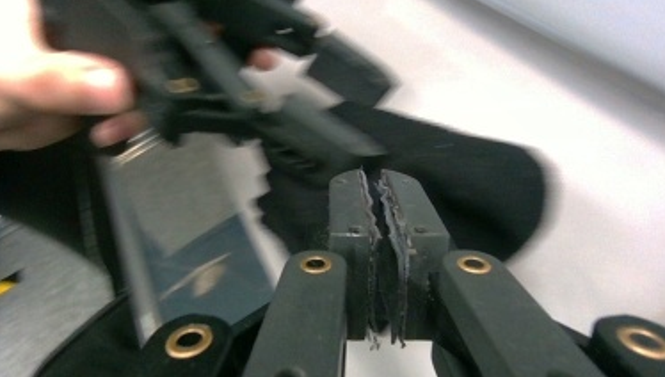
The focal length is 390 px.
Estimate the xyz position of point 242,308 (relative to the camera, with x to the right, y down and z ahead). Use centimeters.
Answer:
(-3.7, 4.9, 15.9)

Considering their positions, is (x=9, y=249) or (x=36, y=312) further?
(x=9, y=249)

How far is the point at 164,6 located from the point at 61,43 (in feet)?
0.119

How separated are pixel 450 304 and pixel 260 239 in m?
0.123

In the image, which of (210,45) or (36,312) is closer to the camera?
(210,45)

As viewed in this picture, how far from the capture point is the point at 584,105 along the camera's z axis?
171mm

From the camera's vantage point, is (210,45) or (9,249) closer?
(210,45)

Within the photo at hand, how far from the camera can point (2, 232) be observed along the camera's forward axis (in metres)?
1.191

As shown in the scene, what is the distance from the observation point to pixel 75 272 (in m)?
1.037

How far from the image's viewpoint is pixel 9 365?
936mm

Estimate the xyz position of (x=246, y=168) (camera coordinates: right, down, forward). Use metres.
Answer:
(-0.045, -0.011, 0.200)

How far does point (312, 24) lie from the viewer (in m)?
0.171

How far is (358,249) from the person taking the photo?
7.5cm

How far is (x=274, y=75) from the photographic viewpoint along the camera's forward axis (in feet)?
0.775

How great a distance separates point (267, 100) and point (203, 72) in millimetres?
25

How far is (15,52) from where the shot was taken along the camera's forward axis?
0.129 meters

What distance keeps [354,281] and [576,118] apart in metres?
0.148
